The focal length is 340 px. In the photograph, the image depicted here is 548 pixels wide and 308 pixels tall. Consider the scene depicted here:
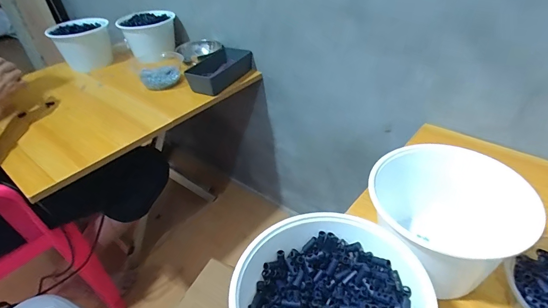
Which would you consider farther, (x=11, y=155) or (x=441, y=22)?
(x=11, y=155)

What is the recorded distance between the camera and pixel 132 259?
1073 mm

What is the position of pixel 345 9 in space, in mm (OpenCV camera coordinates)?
(145, -293, 694)

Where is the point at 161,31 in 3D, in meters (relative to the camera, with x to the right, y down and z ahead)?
(-0.339, -0.371, 1.032)

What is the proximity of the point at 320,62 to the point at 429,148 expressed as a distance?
0.434 meters

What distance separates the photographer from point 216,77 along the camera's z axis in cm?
82.2

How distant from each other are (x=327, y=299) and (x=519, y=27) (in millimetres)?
480

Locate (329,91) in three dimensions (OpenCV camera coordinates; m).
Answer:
(0.132, -0.148, 0.806)

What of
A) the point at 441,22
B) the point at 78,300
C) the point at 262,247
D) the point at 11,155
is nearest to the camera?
the point at 262,247

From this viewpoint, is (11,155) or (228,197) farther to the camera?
(228,197)

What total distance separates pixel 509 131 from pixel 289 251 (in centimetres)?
48.8

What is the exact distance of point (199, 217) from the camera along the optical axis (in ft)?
3.984

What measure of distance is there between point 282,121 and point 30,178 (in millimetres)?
640

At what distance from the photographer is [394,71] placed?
0.676 meters

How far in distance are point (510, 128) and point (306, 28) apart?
45.8 centimetres

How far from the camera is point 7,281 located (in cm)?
97.5

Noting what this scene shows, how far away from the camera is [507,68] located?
53.7cm

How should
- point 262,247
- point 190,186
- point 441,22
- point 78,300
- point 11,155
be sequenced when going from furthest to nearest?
point 190,186, point 78,300, point 11,155, point 441,22, point 262,247

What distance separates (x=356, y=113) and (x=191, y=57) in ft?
1.526

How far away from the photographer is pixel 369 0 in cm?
64.6

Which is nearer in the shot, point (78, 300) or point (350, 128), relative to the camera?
point (350, 128)

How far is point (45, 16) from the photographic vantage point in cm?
170.2

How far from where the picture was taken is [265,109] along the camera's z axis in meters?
1.000
